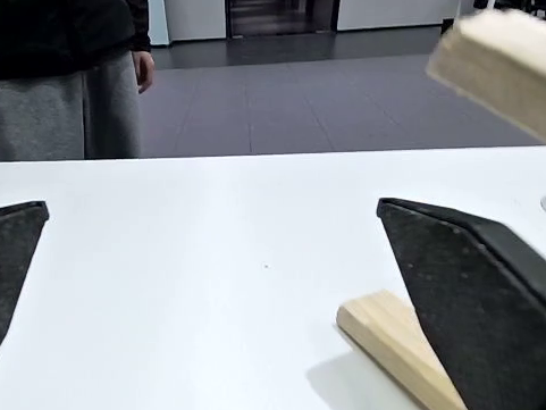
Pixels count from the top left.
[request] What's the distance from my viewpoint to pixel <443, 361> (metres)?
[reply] ~0.077 m
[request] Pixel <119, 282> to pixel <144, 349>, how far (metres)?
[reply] ~0.081 m
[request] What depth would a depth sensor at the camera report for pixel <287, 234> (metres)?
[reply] ~0.359 m
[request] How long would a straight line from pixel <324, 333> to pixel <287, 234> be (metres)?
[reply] ~0.124 m
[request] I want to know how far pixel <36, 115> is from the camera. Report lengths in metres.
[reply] ~0.625 m
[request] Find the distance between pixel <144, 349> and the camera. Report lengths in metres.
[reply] ~0.238 m
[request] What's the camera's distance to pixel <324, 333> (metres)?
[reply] ~0.254 m
